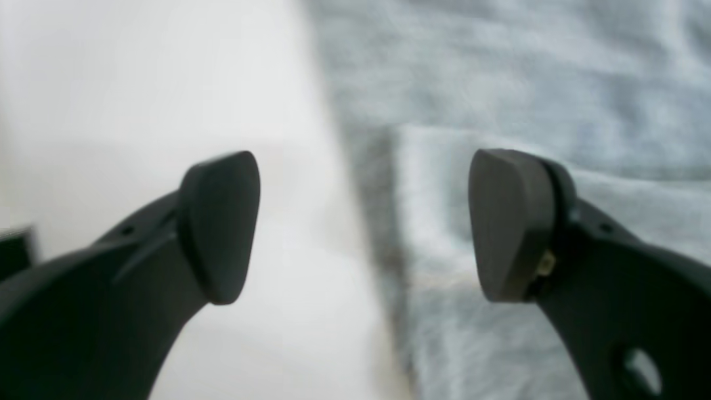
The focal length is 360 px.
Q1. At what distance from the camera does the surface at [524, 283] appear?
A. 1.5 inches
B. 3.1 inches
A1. B. 3.1 inches

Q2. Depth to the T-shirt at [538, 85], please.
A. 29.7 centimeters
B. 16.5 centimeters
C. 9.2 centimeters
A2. B. 16.5 centimeters

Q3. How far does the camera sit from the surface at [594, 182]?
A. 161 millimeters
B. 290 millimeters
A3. A. 161 millimeters

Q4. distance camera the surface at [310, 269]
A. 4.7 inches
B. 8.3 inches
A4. B. 8.3 inches

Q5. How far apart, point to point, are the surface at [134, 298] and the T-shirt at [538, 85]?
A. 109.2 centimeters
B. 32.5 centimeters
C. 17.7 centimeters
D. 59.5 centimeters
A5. C. 17.7 centimeters

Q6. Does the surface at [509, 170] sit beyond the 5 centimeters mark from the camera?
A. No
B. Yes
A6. B. Yes

